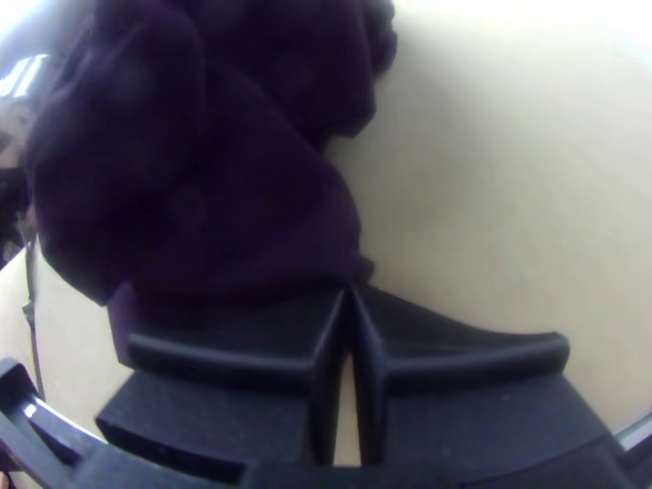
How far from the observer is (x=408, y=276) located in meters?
0.17

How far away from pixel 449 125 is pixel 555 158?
0.08m

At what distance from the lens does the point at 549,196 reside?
0.16 m

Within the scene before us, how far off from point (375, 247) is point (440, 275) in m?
0.04

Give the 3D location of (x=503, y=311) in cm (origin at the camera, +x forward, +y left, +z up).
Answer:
(15.0, -9.7, -4.0)

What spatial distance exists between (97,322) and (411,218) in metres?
0.26

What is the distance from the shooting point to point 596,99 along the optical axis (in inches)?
6.66

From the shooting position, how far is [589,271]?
0.465 feet

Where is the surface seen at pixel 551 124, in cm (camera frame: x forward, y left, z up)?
(17.3, -16.8, 8.5)

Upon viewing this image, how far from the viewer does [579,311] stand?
13.7cm

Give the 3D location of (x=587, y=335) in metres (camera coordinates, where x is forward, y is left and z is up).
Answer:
(0.132, -0.153, -0.061)

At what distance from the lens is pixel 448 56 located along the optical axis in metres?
0.21

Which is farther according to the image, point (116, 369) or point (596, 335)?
point (116, 369)

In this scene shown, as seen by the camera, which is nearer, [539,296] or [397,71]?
[539,296]

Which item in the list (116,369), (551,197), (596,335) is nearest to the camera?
(596,335)

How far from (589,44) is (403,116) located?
25.3cm

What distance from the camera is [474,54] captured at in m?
0.20

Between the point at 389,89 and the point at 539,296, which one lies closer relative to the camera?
the point at 539,296

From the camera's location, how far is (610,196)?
14.8 centimetres

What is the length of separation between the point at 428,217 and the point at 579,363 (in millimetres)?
134

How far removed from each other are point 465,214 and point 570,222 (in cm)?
7.5

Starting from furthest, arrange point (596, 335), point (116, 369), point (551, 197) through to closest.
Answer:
point (116, 369) > point (551, 197) > point (596, 335)

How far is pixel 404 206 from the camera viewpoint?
18.0 centimetres
